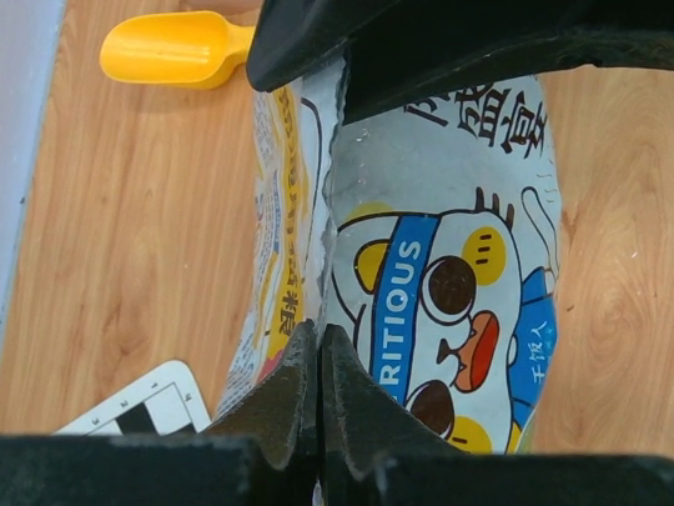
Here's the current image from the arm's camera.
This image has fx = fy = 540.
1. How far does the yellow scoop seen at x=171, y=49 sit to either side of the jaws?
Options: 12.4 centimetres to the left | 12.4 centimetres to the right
12.4 centimetres to the left
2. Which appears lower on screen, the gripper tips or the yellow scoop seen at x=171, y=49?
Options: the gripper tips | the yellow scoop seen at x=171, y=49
the gripper tips
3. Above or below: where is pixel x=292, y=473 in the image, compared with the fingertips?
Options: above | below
below
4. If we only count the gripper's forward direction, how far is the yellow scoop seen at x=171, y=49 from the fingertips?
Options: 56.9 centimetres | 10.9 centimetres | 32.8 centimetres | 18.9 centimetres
32.8 centimetres
